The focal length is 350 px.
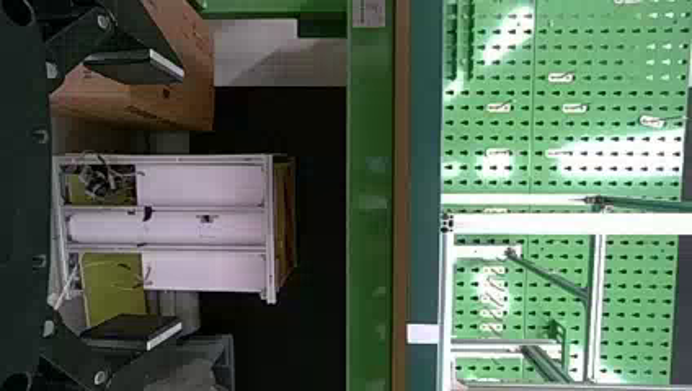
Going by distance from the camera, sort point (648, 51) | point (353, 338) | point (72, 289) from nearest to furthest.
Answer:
1. point (353, 338)
2. point (72, 289)
3. point (648, 51)

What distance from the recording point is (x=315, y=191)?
124.6 cm

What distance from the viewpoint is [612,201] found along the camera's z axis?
685 millimetres

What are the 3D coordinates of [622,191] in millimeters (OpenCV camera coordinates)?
(929, -22, 1168)

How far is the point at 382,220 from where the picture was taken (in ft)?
1.49

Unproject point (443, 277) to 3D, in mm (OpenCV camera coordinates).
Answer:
(102, 83, 365)

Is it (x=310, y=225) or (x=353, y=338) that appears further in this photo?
(x=310, y=225)

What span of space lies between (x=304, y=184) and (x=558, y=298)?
96.1 centimetres

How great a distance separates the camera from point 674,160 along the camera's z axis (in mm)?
1159

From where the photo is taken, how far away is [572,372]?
3.975ft

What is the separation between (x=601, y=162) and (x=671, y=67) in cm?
37.3

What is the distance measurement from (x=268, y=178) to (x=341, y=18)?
62.6cm

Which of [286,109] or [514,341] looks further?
[286,109]

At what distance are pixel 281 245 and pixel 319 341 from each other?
20.90 inches

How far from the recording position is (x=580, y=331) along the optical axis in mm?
1199

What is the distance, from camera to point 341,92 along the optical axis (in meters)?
1.23

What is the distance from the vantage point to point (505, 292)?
1.20 metres

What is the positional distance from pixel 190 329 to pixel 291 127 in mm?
780

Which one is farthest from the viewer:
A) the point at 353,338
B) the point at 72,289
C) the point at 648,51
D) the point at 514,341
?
the point at 648,51

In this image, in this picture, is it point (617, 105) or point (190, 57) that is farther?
point (617, 105)

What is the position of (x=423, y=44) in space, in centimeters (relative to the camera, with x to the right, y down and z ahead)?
(7.0, -13.8, 31.5)

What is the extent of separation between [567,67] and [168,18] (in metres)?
1.20

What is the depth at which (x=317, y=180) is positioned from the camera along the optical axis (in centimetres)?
124.4
